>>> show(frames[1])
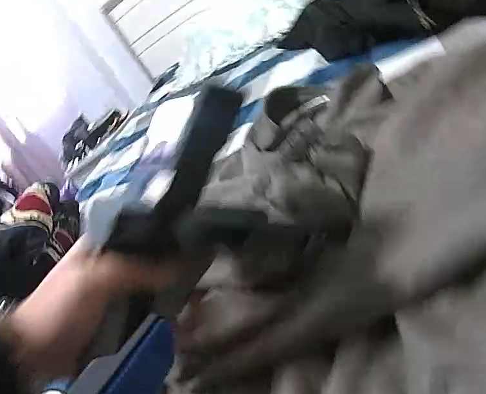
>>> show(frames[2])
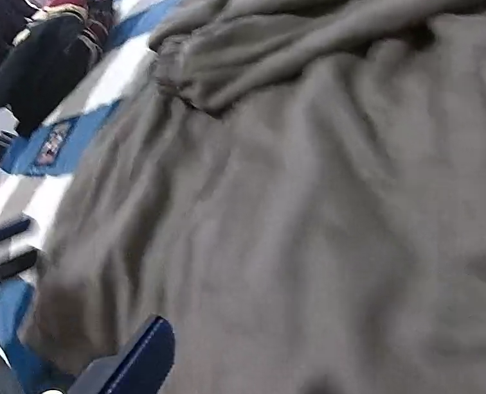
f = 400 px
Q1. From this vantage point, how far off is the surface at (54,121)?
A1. Roughly 0.802 meters.

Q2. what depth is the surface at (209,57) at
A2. Roughly 0.351 meters.

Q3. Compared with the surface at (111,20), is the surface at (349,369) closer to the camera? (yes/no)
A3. Yes.

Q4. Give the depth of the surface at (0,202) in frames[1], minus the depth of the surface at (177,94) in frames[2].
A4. 2.239 meters.

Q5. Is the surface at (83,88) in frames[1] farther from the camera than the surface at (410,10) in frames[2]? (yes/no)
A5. Yes.

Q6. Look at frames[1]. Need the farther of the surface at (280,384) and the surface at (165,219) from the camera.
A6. The surface at (280,384).

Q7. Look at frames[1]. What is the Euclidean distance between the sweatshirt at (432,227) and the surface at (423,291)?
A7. Roughly 0.049 meters.

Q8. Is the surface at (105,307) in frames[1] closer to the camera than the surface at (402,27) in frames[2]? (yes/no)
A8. Yes.

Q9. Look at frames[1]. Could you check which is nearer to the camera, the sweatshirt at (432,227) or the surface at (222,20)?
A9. The sweatshirt at (432,227).

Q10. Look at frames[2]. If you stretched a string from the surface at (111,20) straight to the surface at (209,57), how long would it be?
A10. Roughly 0.759 meters.

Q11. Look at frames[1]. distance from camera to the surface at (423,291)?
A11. Roughly 0.225 meters.

